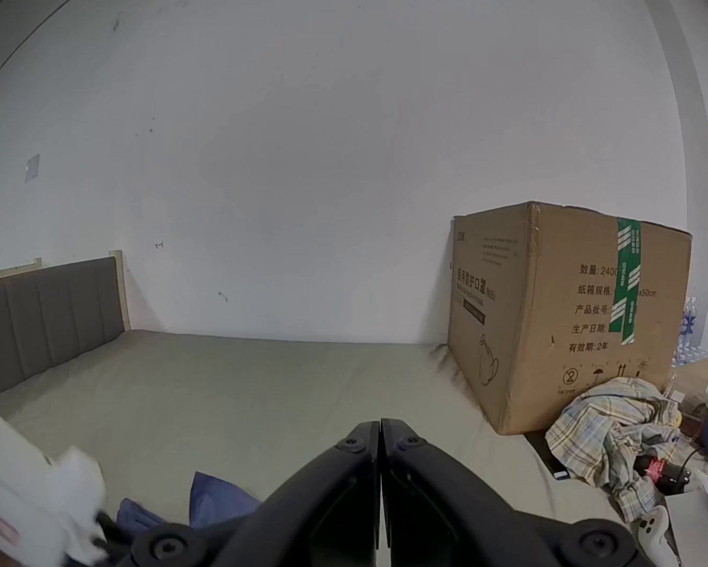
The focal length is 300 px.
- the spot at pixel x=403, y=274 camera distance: 1123 millimeters
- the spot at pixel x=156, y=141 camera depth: 1106 millimeters
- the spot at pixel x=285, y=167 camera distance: 1093 millimeters
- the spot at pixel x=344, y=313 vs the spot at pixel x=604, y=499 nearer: the spot at pixel x=604, y=499
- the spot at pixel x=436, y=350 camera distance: 1071 millimeters
